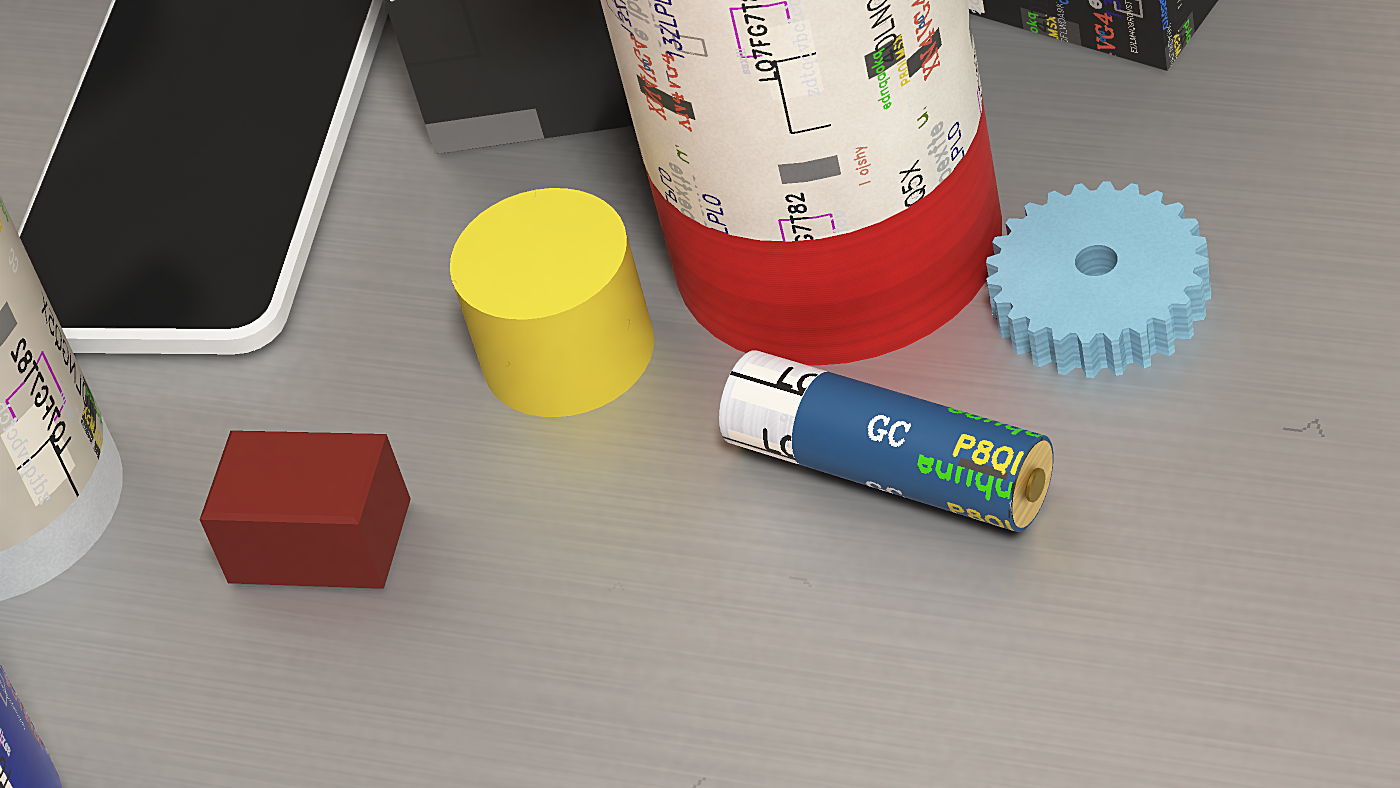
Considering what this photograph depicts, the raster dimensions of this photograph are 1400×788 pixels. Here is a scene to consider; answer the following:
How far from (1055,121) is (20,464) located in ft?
0.819

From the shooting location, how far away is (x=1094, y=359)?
750 millimetres

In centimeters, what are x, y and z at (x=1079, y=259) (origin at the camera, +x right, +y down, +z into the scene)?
(8.4, -3.0, 76.5)

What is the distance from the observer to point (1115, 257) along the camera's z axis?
0.763 m

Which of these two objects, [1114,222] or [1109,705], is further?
[1114,222]

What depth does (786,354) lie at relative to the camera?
0.770 meters

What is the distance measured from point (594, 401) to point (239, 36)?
161 mm

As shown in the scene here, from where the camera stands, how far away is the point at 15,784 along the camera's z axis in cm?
68.9

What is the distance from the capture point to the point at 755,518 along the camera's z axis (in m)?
0.744

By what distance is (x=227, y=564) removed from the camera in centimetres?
75.2

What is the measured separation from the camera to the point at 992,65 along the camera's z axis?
82.4cm

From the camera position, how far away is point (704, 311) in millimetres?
778

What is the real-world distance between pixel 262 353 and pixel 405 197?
0.181ft

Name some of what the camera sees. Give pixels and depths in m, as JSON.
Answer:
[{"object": "gear", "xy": [1099, 279], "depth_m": 0.757}, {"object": "cylinder", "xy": [553, 302], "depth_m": 0.752}]

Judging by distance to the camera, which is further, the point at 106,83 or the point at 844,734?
the point at 106,83

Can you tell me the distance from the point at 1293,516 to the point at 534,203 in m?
0.182

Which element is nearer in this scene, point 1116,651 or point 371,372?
point 1116,651

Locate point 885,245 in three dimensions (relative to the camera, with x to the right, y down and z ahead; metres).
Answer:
(0.040, -0.032, 0.746)
